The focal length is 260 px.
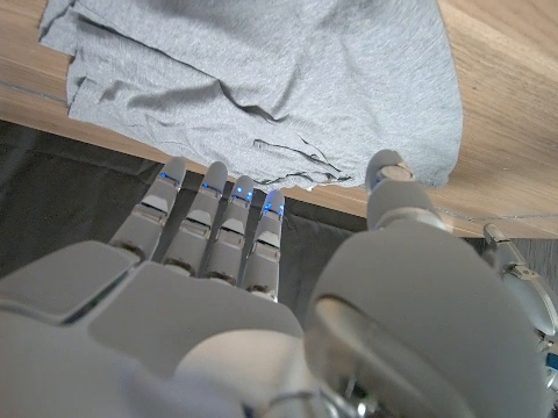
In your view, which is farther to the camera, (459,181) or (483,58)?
(459,181)

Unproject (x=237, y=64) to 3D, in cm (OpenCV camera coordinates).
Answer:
(-4.2, -13.2, 25.3)

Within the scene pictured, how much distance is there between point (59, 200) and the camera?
571 millimetres

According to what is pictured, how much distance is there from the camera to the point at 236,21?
0.682ft

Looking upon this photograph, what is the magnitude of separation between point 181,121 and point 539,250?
1.860 metres

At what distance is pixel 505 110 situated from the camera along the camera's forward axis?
11.15 inches

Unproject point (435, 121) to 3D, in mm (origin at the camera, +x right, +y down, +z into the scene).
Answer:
(155, -82, 291)

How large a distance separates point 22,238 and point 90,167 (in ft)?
0.721

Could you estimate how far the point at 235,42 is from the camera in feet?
0.745

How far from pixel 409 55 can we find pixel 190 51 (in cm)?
18.8

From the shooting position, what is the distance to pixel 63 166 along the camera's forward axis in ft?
1.910

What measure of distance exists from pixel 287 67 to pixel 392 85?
0.308ft

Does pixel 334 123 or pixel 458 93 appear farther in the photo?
pixel 334 123

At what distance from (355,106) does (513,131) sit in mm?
170

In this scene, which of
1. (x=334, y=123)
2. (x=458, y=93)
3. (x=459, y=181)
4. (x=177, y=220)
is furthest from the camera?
(x=177, y=220)

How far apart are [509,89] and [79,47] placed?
40.0 centimetres

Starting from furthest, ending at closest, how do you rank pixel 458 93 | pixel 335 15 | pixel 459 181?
pixel 459 181 > pixel 458 93 > pixel 335 15

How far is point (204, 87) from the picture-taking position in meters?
0.285

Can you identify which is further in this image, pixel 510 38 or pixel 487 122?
pixel 487 122

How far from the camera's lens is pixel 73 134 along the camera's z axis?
54.9 centimetres

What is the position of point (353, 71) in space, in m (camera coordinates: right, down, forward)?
(0.062, -0.110, 0.239)

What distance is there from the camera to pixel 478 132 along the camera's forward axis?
0.327 metres

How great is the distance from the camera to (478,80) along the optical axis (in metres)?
0.249
